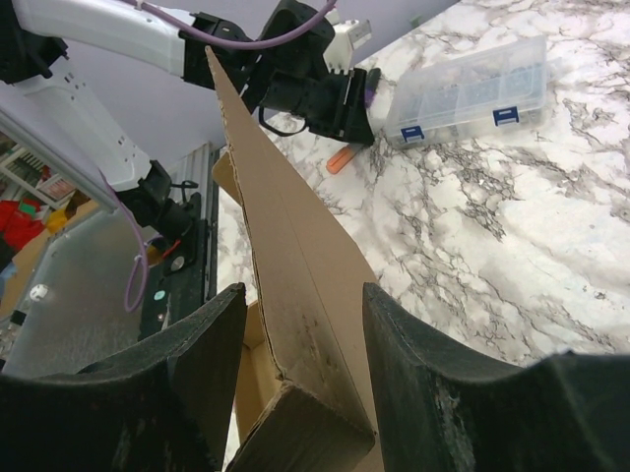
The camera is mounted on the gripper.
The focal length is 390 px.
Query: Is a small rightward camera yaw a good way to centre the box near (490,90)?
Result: yes
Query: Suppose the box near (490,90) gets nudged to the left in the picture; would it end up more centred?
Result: yes
